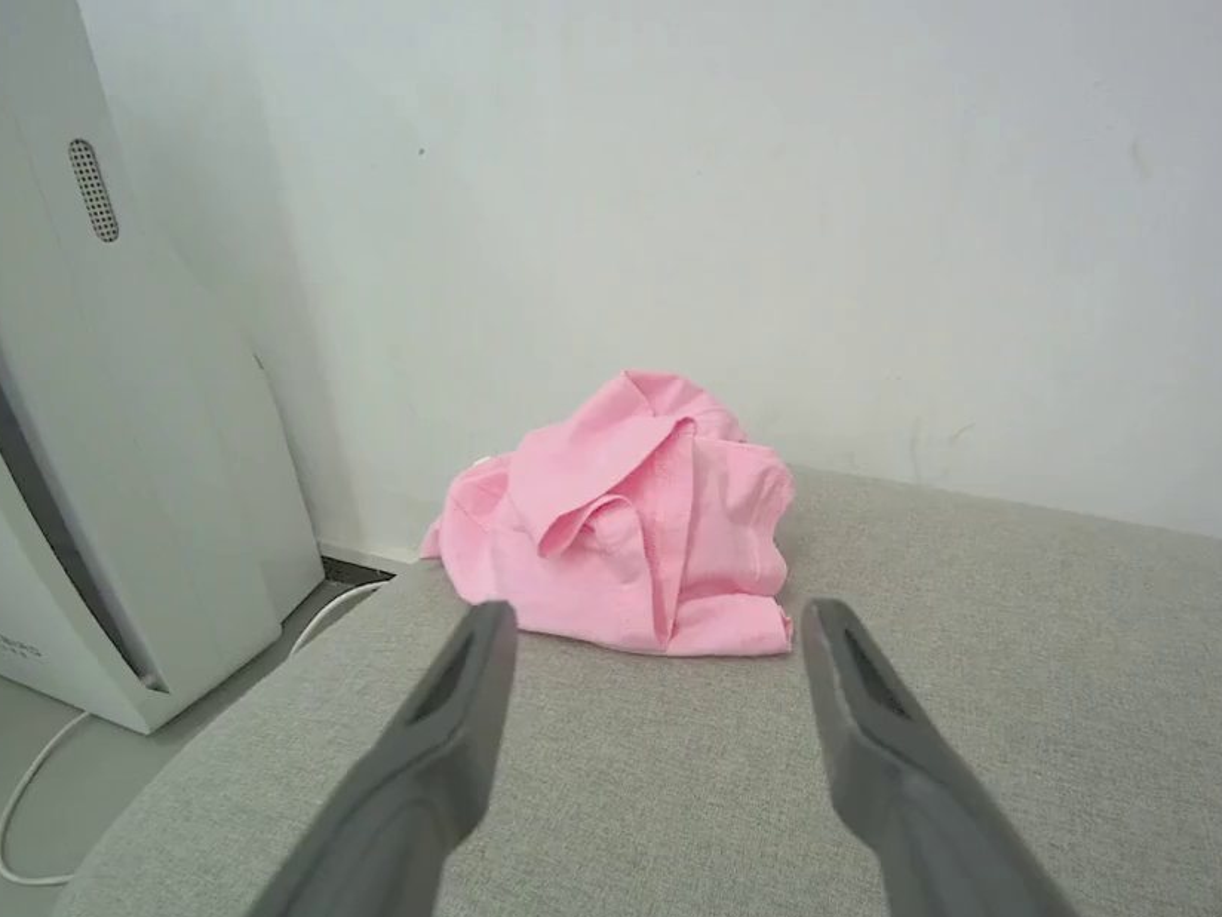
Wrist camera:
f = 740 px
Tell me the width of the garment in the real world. ~19.8 cm
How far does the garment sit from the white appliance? ~62.8 cm
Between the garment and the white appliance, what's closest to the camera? the garment
